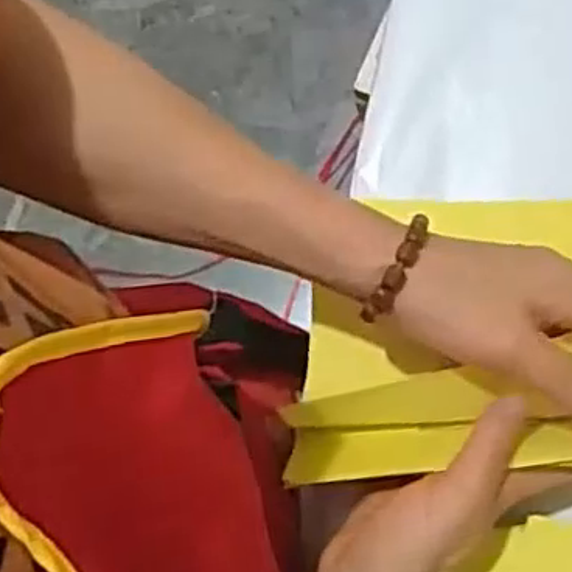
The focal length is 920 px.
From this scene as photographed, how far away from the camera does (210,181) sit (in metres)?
0.356

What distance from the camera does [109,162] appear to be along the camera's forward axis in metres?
0.363

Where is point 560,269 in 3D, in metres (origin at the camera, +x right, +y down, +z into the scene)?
(0.111, -0.006, 0.363)

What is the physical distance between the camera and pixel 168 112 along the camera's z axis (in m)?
0.364

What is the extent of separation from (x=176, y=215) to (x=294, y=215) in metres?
0.048

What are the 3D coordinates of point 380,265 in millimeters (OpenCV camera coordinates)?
(37, -8, 355)

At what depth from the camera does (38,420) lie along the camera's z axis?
214mm

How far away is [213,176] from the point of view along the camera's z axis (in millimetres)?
357

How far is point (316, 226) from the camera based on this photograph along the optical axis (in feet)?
1.167

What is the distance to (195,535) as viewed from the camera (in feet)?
0.913

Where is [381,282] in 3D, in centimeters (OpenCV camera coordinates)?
(3.7, -0.2, 35.5)

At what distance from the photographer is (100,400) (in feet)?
0.766

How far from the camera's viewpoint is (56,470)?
0.218 m
